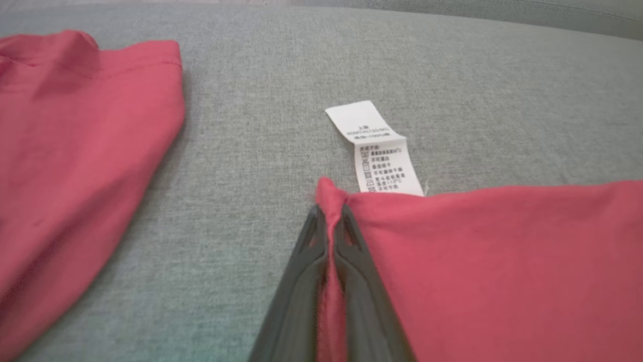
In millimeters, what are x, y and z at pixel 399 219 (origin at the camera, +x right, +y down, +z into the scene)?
(30, 15, 101)

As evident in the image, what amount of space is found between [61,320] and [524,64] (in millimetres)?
264

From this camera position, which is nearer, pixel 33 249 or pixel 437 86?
pixel 33 249

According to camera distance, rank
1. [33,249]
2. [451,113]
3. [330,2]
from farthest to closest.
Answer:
1. [330,2]
2. [451,113]
3. [33,249]

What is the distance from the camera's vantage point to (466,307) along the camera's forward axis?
0.283ft

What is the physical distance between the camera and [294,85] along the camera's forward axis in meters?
0.14

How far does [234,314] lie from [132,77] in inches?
4.43

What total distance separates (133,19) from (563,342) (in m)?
0.26

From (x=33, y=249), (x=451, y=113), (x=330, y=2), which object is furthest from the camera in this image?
(x=330, y=2)

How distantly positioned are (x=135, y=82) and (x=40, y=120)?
39mm

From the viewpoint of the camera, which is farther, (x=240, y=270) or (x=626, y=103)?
(x=626, y=103)

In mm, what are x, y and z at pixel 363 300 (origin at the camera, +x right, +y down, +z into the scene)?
(10, 30, 65)

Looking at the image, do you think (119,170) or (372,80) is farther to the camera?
(372,80)

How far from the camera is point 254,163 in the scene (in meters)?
0.11

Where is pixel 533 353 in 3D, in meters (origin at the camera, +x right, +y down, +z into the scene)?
(0.070, 0.057, 0.080)

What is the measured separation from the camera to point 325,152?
0.387 ft

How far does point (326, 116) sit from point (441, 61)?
0.09m

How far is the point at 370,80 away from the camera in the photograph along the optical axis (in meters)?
0.15

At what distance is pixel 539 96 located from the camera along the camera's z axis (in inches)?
5.94

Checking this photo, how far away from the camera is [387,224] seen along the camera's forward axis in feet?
0.33

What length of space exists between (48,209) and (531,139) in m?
0.20

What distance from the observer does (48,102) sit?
0.11m

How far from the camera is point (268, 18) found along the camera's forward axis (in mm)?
177
